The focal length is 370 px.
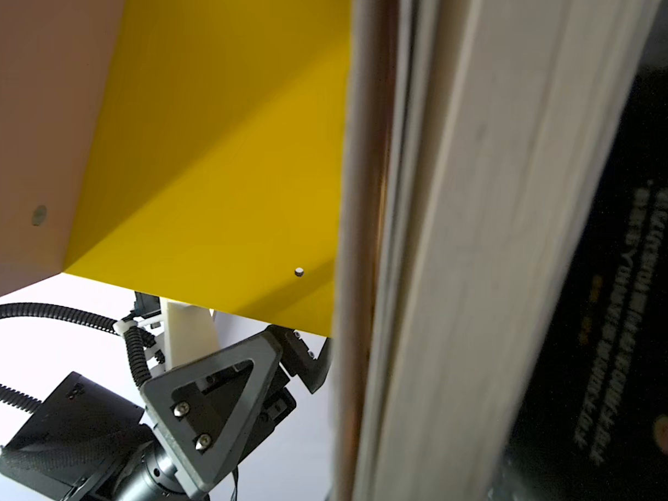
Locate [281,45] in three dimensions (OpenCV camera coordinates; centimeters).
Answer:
(-3.0, -11.5, 22.7)

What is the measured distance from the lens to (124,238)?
0.239m

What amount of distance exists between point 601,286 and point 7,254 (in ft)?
0.774

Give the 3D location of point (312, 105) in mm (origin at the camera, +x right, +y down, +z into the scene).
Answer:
(-11, -85, 233)

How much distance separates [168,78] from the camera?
22.6 centimetres

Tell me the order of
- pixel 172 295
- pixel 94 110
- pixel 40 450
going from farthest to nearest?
pixel 40 450, pixel 172 295, pixel 94 110

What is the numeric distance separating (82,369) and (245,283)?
58.4 centimetres

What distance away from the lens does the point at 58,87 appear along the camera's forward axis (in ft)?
0.618

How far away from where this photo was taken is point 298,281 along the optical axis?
0.250 meters

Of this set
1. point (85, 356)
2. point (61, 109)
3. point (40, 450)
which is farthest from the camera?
point (85, 356)

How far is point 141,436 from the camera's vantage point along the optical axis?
0.304m

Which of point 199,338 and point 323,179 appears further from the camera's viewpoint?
point 199,338

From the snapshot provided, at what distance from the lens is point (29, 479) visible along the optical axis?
0.969ft

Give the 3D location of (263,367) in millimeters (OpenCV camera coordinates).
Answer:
(-37, 61, 214)

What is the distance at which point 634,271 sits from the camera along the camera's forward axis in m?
0.072

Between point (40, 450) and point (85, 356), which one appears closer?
point (40, 450)

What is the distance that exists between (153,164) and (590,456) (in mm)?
243

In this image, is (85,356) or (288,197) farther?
(85,356)

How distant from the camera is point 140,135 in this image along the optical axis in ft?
0.755

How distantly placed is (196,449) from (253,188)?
0.468 ft

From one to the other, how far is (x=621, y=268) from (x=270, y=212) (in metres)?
0.198

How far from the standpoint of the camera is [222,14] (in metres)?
0.222

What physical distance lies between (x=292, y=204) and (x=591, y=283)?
18.5 centimetres
